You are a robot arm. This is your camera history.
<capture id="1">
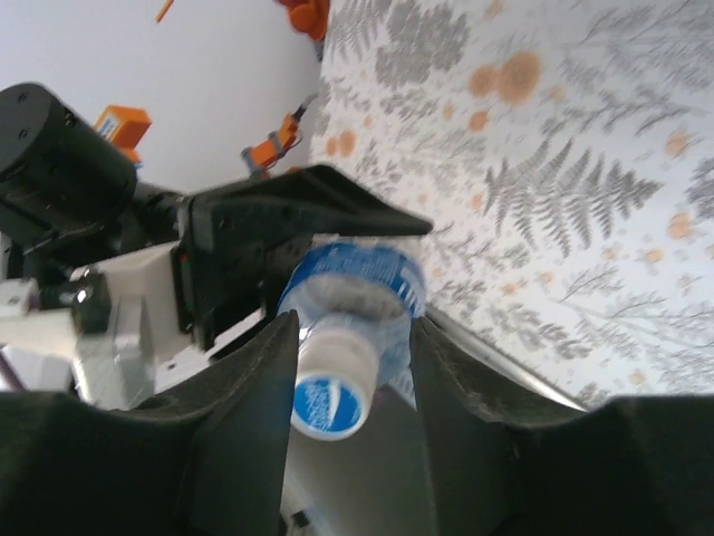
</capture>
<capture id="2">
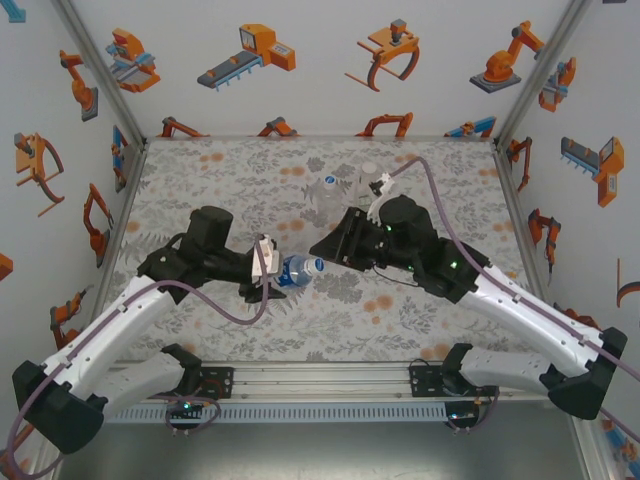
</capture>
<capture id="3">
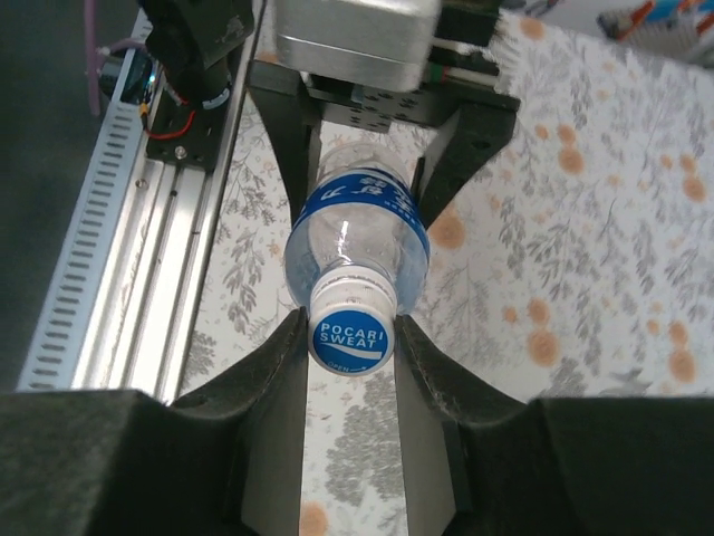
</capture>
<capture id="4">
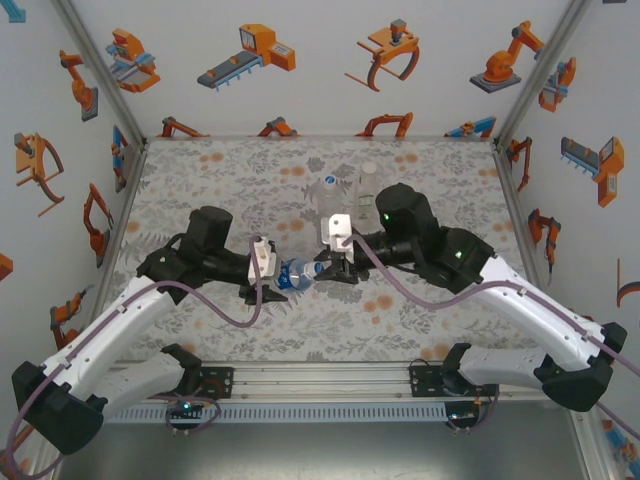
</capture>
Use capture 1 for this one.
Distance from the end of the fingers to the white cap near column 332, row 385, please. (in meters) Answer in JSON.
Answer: {"result_m": 0.02}
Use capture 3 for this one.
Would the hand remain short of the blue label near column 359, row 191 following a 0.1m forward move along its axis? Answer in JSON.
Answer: {"result": false}
